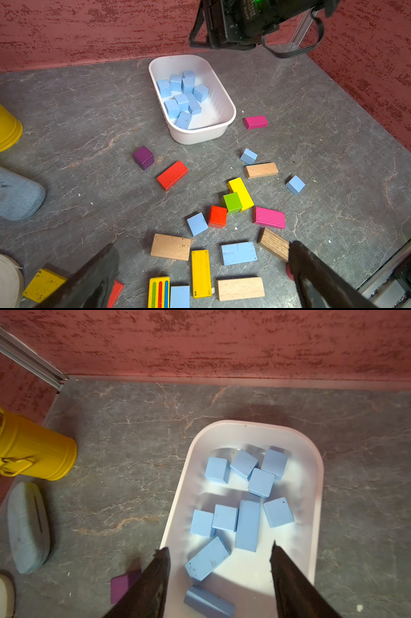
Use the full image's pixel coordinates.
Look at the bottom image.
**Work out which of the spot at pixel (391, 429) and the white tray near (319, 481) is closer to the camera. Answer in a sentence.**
For the spot at pixel (391, 429) versus the white tray near (319, 481), closer to the camera is the white tray near (319, 481).

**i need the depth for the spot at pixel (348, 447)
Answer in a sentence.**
The spot at pixel (348, 447) appears at a camera distance of 235 mm.

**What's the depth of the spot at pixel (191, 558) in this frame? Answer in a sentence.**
From the look of it, the spot at pixel (191, 558) is 258 mm from the camera.

